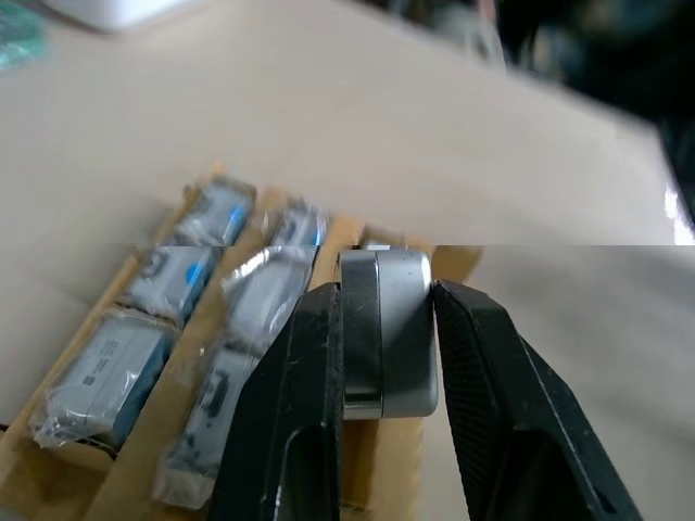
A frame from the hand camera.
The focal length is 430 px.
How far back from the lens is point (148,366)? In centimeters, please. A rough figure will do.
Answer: about 15 centimeters
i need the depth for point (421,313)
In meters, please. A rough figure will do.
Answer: about 0.10 meters
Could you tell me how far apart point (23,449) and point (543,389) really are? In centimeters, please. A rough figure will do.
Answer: about 17 centimeters
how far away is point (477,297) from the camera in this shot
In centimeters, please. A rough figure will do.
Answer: about 8 centimeters
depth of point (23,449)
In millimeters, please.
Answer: about 143 millimeters
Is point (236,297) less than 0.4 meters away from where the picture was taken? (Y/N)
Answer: Y
